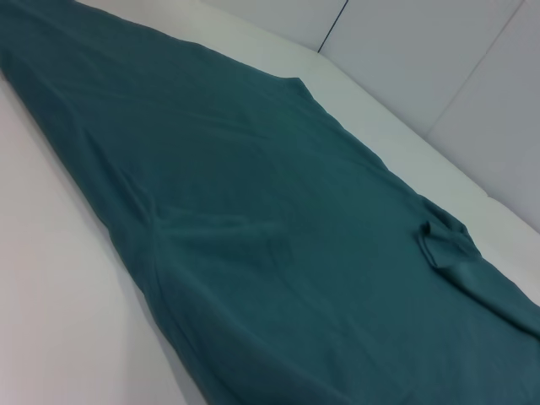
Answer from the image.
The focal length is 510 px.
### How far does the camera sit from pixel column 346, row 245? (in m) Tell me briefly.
Maybe 0.468 meters.

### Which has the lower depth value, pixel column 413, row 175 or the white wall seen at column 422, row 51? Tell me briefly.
Pixel column 413, row 175, by the look of it.

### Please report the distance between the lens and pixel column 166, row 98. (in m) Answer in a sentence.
That's 0.543 meters.

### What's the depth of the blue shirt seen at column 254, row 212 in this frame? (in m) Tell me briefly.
Close to 0.431 meters.

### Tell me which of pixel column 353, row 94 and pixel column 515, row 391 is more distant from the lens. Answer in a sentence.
Pixel column 353, row 94 is farther.

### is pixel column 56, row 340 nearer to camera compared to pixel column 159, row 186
yes

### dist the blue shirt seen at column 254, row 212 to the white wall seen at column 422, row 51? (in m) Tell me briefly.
0.857 meters or so.

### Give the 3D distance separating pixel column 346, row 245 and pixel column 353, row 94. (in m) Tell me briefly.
About 0.709 meters, straight-line.

